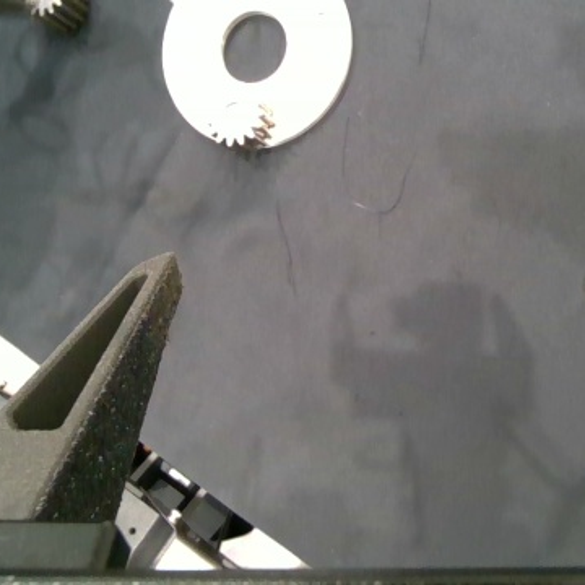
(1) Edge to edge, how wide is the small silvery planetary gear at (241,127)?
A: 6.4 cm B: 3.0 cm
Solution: B
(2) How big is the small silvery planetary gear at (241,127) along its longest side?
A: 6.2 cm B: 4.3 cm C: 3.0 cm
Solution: B
